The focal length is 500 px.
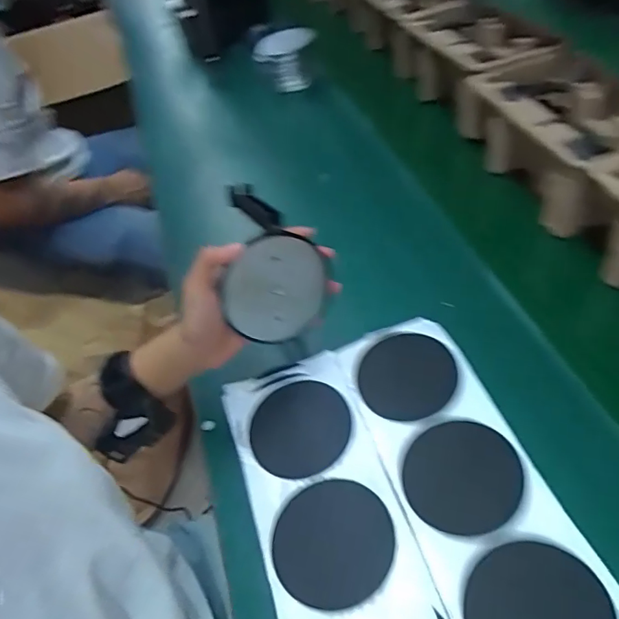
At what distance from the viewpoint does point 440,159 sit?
2.478 feet

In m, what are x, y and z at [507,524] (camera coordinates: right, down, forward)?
(0.145, 0.157, 0.362)

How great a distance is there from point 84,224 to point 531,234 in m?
0.81

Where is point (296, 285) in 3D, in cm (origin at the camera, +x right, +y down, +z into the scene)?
(-1.1, -2.1, 43.1)

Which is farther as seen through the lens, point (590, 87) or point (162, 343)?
point (590, 87)

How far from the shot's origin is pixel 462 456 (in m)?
0.40

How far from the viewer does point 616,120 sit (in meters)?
0.55

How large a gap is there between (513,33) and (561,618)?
72.3 cm

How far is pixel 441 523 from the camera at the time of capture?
37.2cm

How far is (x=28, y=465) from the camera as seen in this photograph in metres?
0.27

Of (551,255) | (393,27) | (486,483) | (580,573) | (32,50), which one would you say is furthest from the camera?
(32,50)

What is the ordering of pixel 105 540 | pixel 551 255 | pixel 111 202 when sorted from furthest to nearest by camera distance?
pixel 111 202 → pixel 551 255 → pixel 105 540

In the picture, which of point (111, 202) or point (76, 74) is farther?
point (76, 74)

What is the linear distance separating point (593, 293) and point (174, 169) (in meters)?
1.39

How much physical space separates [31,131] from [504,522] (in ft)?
3.18

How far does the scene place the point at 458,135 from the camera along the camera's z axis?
737 mm

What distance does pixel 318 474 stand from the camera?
41.5 cm

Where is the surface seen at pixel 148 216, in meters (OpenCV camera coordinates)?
(-0.330, -0.191, 1.016)

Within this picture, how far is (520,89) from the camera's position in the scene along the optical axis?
0.62m

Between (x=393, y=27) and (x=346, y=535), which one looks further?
(x=393, y=27)

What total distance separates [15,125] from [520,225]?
0.82 metres

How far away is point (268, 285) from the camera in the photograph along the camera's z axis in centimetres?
43.0

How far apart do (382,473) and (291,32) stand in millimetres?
838
